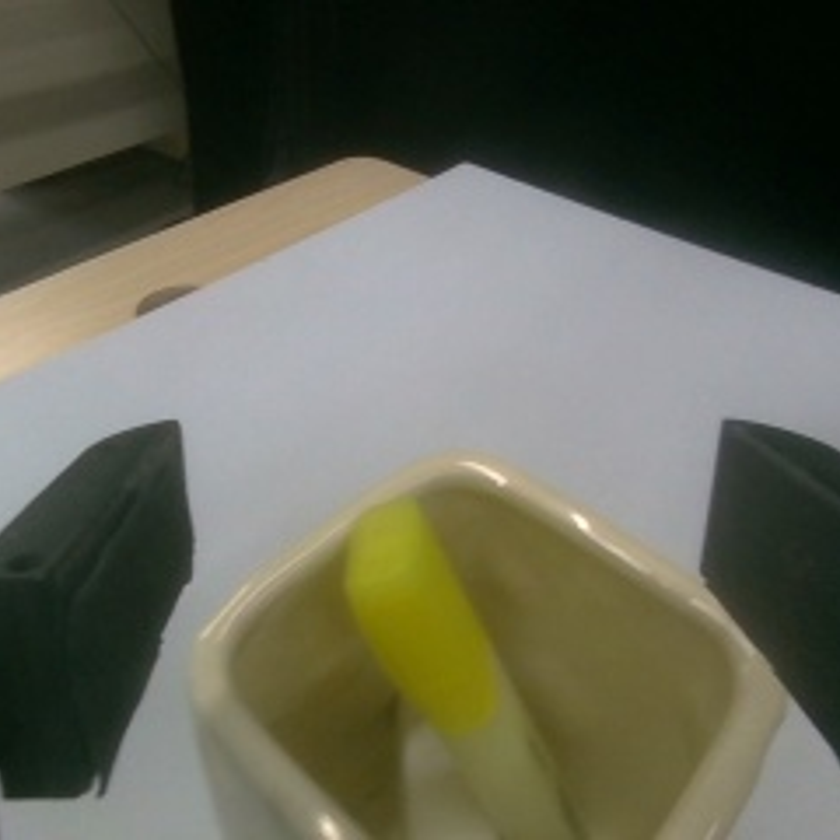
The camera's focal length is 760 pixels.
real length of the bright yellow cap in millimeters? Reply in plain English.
It comes to about 44 mm.

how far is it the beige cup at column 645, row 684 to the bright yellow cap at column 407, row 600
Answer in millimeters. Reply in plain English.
Around 60 mm, point to point.

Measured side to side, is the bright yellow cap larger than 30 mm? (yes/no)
No

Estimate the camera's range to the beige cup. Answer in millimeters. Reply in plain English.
Somewhere near 155 mm.

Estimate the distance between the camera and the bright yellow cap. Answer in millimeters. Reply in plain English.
About 130 mm from the camera.

